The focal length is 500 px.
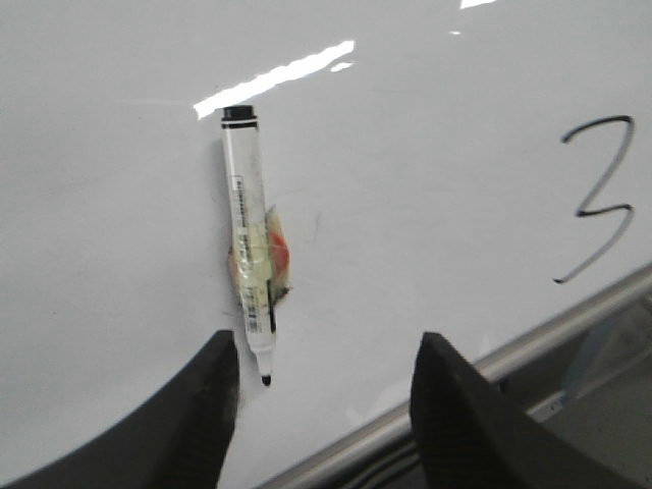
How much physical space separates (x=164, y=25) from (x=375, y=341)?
0.191 metres

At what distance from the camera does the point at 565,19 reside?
269mm

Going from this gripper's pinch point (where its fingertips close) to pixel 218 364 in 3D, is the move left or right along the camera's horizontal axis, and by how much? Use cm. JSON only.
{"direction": "left", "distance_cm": 2.0}

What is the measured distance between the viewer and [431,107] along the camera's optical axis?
0.261 meters

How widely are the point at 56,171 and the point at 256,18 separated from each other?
0.109 meters

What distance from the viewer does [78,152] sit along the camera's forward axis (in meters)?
0.217

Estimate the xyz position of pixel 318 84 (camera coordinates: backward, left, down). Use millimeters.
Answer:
(-241, 4, -67)

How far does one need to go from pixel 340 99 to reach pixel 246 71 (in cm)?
4.7

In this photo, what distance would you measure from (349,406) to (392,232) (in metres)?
0.104

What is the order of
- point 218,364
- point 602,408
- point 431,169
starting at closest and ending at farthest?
point 218,364 < point 431,169 < point 602,408

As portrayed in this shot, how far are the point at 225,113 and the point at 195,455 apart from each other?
15.3 cm

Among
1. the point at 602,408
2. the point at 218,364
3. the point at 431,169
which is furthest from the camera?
the point at 602,408

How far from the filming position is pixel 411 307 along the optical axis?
0.935 ft

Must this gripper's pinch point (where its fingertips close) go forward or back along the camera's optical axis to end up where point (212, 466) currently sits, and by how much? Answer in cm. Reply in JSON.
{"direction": "back", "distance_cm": 2.4}

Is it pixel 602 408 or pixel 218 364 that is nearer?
pixel 218 364

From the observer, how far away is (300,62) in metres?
0.236

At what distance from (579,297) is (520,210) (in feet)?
0.262

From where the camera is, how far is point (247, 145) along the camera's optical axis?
21.0 centimetres

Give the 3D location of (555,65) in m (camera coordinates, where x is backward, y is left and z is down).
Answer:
(-0.275, -0.124, -0.086)

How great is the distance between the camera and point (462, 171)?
275mm

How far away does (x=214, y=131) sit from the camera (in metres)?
0.231

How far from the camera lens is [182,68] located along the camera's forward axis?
221 millimetres

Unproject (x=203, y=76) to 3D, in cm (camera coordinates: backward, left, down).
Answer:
(-22.5, 5.5, -6.6)

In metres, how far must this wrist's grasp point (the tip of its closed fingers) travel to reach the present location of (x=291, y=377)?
0.164

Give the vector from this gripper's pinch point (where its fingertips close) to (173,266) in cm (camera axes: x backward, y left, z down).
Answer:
(-12.3, 7.2, -1.3)

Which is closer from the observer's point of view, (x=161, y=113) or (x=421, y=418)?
(x=421, y=418)
